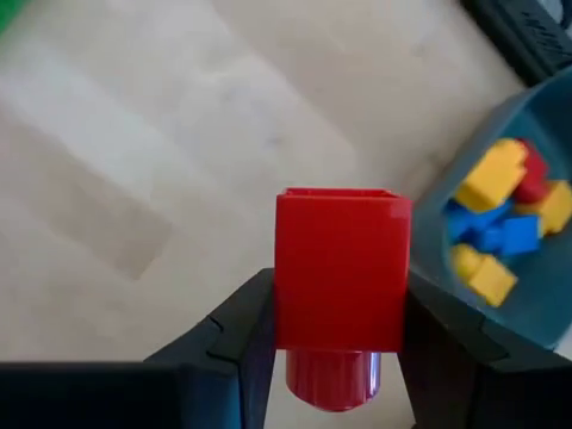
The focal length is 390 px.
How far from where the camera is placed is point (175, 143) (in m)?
0.279

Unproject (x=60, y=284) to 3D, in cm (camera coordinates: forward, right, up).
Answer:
(26.8, -15.5, -4.8)

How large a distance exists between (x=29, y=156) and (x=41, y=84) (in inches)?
1.89

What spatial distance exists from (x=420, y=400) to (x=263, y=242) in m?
0.226

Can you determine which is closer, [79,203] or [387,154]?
[79,203]

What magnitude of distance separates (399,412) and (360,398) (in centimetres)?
30.3

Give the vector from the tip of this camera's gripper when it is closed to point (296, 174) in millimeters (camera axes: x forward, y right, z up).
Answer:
(196, -6, 50)

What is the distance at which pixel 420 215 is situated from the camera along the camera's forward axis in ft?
0.996

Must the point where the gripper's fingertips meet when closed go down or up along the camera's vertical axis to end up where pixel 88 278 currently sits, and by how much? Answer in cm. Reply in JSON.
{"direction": "down", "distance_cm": 2.6}

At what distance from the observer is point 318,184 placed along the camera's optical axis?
31.1 centimetres

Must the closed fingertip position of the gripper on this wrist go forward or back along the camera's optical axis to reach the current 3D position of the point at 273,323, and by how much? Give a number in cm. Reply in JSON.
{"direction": "back", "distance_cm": 2.0}

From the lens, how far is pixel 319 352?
0.094 metres

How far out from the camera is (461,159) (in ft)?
1.039

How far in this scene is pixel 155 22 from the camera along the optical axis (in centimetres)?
26.8

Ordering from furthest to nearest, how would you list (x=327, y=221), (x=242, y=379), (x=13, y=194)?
(x=13, y=194)
(x=327, y=221)
(x=242, y=379)

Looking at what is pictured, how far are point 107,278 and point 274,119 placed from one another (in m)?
0.168

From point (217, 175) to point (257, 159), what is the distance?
0.109 ft

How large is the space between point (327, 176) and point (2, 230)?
0.230m

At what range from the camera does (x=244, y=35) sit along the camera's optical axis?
28.4 centimetres

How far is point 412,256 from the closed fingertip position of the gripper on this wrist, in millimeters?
232

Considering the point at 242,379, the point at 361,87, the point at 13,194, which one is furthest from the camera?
the point at 361,87

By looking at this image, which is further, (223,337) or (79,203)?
(79,203)

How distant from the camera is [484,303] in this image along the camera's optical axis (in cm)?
32.3

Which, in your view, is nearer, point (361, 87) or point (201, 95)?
point (201, 95)

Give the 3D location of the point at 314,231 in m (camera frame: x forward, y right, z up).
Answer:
(0.088, 0.006, -0.004)

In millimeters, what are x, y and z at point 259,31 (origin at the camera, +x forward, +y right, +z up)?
(287, -20, 136)

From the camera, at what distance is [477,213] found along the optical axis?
0.319 meters
